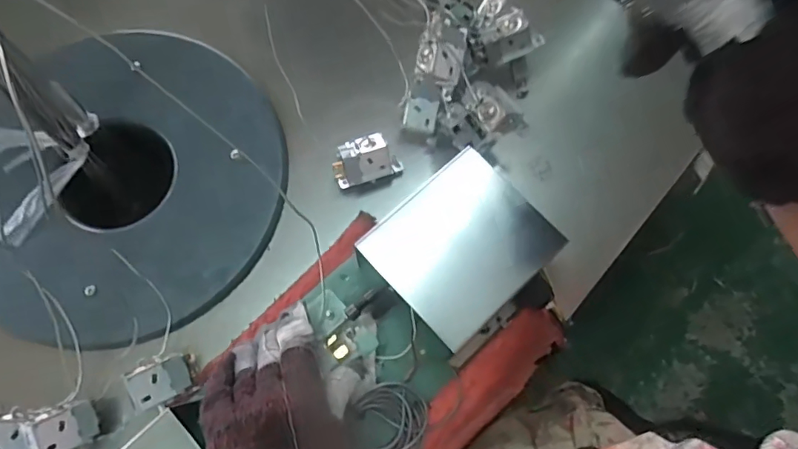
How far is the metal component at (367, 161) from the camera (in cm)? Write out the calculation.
Opposite edges: (336, 181), (400, 161)
Real span ≈ 6.4 cm
Span in pixels = √((400 - 336)² + (181 - 161)²) = 67 px
Focal length ≈ 500 px
Distance from the camera = focal length × real span / span in pixels = 500 × 6.4 / 67 = 47.8 cm
